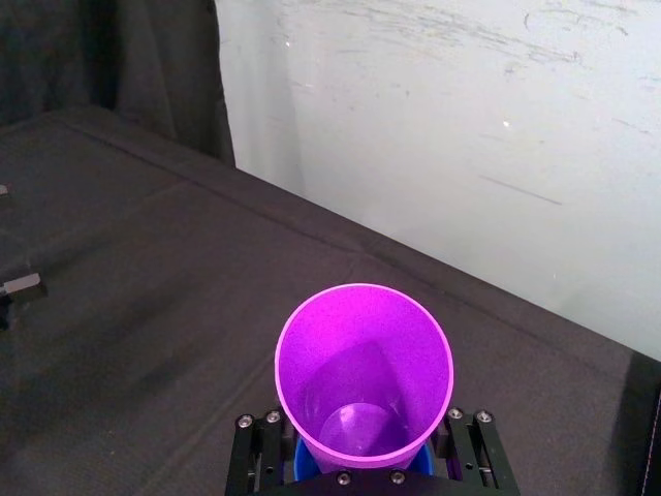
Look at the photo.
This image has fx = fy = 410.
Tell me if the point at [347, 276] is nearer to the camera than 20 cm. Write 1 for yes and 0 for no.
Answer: 0
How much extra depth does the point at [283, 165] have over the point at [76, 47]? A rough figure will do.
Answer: 27 cm
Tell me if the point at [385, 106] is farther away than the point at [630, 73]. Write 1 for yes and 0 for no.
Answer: 1
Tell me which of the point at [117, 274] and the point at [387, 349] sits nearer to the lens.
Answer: the point at [387, 349]
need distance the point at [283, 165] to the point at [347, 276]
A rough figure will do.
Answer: 56 cm
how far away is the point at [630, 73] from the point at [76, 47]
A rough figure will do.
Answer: 77 cm
